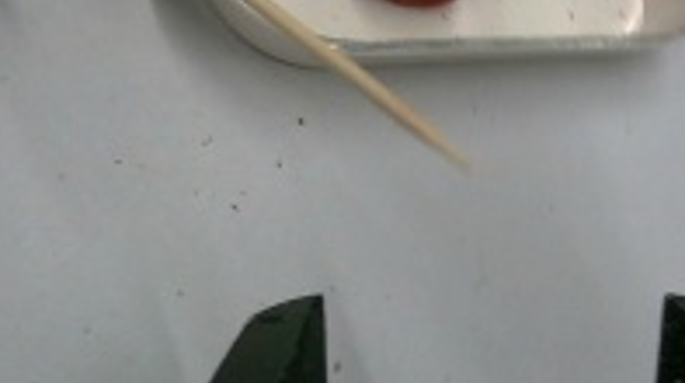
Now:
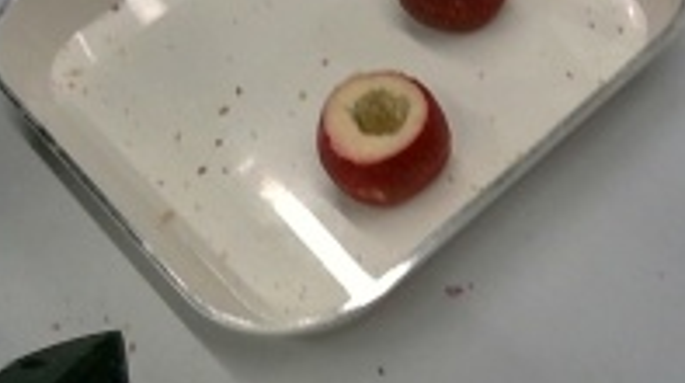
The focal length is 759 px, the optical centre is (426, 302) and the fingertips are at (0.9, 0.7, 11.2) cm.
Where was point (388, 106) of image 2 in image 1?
out of view
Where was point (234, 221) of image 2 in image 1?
out of view
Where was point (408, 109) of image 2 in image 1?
out of view
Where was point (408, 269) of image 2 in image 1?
[370, 56]
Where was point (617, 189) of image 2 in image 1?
[553, 124]
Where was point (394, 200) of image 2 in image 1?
out of view
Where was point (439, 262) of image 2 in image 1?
[398, 73]
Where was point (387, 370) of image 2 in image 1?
[306, 125]
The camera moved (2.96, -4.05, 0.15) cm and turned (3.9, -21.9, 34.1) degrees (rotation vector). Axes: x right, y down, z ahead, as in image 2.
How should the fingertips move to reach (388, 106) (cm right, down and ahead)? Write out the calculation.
Match in image 1: out of view, so can't triangulate
Estimated depth ≈ 17.7 cm
Right of the camera = (x − centre x) × depth / focal length = (388 − 426) × 17.7 / 759 = -0.9 cm
Down from the camera = (y − centre y) × depth / focal length = (106 − 302) × 17.7 / 759 = -4.6 cm
From the fingertips = (right, down, depth) − fingertips = (-0.9, -4.6, 17.7) − (0.9, 0.7, 11.2) = (-1.8, -5.3, 6.5) cm
Between the fingers? no
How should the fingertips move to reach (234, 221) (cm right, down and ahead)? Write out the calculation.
Match in image 1: out of view, so can't triangulate
Estimated depth ≈ 18.8 cm
Right of the camera = (x − centre x) × depth / focal length = (234 − 426) × 18.8 / 759 = -4.8 cm
Down from the camera = (y − centre y) × depth / focal length = (221 − 302) × 18.8 / 759 = -2.0 cm
From the fingertips = (right, down, depth) − fingertips = (-4.8, -2.0, 18.8) − (0.9, 0.7, 11.2) = (-5.7, -2.7, 7.6) cm
Between the fingers? no
